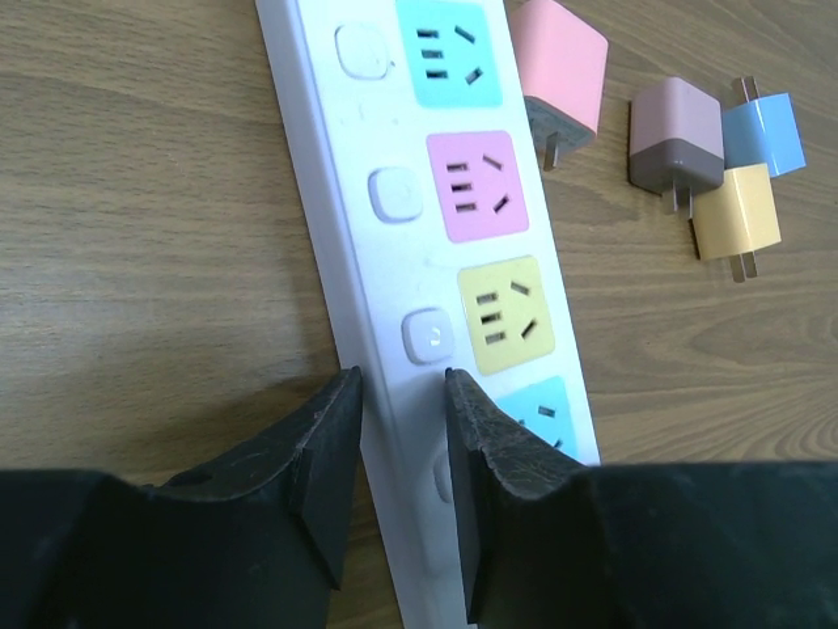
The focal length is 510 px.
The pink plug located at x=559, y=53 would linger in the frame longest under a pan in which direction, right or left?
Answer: right
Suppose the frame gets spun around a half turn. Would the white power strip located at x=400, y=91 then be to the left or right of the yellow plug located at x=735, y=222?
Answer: right
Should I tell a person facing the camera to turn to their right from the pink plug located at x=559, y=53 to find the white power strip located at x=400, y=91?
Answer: yes
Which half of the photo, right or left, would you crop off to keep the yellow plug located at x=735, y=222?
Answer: left
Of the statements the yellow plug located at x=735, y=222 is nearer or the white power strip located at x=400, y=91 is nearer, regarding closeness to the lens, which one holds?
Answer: the white power strip is nearer
